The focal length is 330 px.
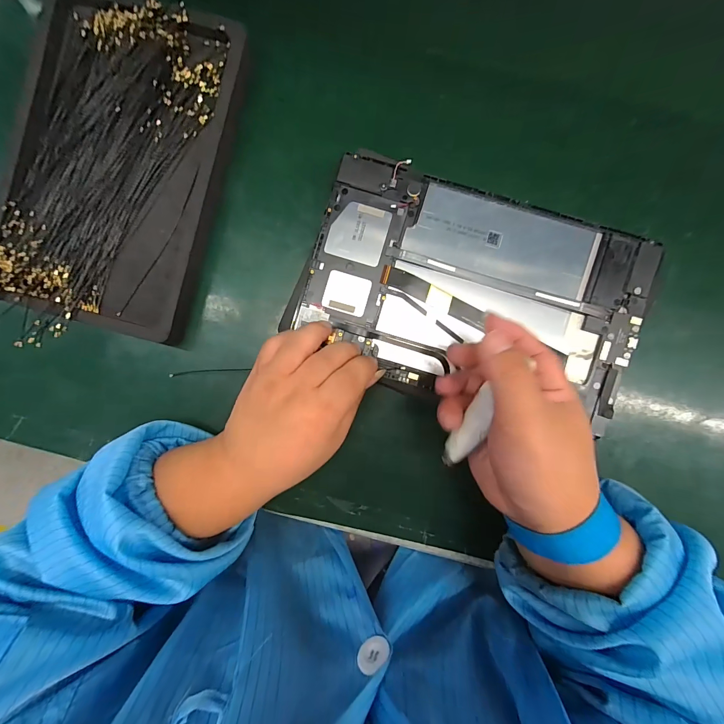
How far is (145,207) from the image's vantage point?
0.856 feet

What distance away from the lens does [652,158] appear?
1.246 feet

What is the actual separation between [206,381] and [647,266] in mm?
345

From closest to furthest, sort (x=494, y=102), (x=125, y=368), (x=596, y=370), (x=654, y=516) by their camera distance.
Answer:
(x=654, y=516)
(x=596, y=370)
(x=125, y=368)
(x=494, y=102)

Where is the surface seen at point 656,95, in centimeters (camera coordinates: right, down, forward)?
(32.6, -29.6, 38.1)

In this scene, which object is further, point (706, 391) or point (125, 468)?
point (706, 391)

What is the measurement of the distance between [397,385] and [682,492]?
0.815 feet

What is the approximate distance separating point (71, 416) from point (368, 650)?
0.938ft

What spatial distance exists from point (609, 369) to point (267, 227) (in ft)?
0.93

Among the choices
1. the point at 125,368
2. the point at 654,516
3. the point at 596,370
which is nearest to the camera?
the point at 654,516

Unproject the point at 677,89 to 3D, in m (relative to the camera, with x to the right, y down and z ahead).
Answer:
(0.335, -0.290, 0.365)

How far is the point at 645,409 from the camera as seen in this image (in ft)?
0.89

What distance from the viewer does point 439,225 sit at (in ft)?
0.81

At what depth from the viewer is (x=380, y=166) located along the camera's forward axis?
0.804ft

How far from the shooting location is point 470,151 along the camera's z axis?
0.54 m

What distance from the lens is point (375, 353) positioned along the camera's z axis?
0.25 m

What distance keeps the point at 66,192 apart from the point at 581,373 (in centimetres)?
40.9

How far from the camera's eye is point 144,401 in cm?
27.5

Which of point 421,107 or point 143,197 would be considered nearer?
point 143,197

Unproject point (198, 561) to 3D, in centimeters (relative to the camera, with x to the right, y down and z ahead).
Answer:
(-9.4, 11.4, 18.6)

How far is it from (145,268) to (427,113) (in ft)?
1.65

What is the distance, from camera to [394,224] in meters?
0.25

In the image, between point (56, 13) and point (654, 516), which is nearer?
point (654, 516)
